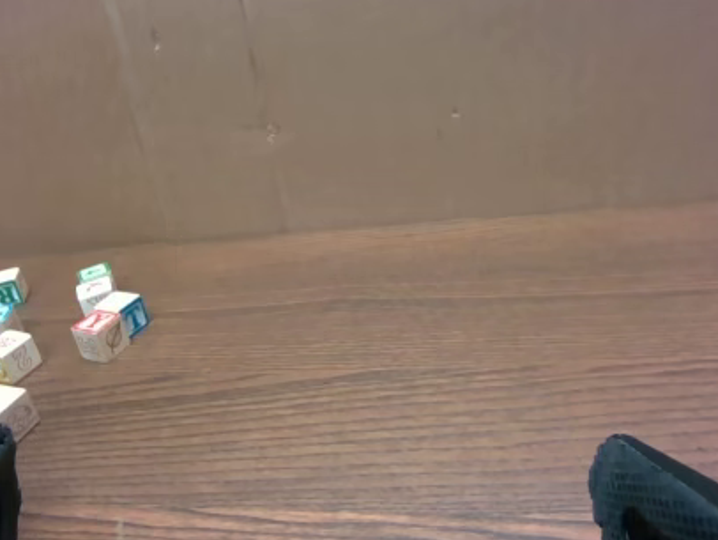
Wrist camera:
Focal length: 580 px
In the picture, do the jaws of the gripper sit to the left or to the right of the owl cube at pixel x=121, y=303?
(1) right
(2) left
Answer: 1
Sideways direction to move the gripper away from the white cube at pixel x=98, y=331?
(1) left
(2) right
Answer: 2
